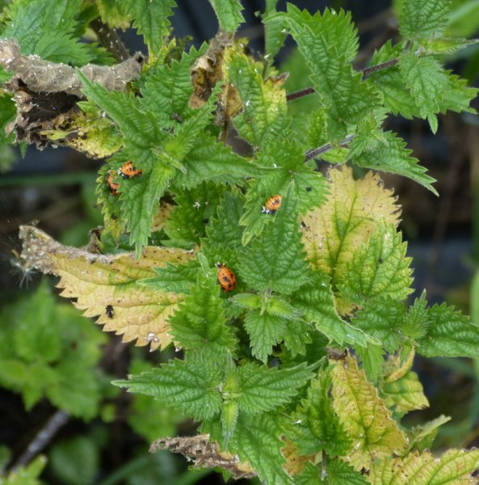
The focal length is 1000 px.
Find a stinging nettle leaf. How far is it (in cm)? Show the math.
Pixel: (333, 65)
Edge pixels: (289, 4), (355, 124)
Span in pixels = √((355 - 289)² + (124 - 4)²) = 137 px
Actual span ≈ 3.0 cm
Depth = focal length · actual span / span in pixels = 1000 · 3.0 / 137 = 21.9 cm
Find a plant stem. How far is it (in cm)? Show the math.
Pixel: (41, 439)
Edge pixels: (13, 470), (65, 412)
Span in pixels = √((65 - 13)² + (470 - 412)²) = 78 px
Actual span ≈ 2.9 cm
Depth = focal length · actual span / span in pixels = 1000 · 2.9 / 78 = 37.2 cm
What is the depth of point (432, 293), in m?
0.454
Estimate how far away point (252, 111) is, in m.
0.229
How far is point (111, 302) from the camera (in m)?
0.235
